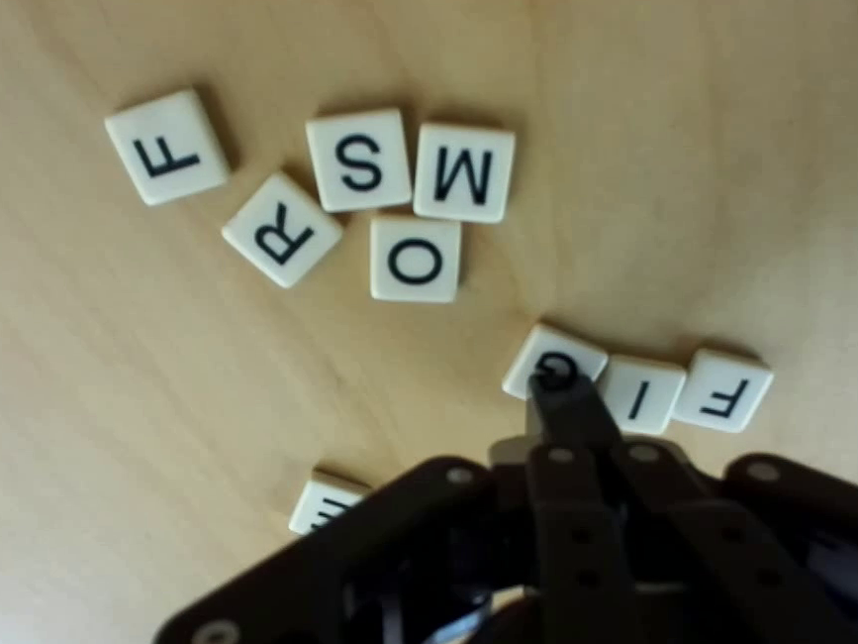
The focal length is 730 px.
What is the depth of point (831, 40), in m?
0.135
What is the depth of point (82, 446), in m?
0.182
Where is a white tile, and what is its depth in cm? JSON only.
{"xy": [163, 138], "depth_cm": 14.0}
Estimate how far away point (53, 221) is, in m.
0.153
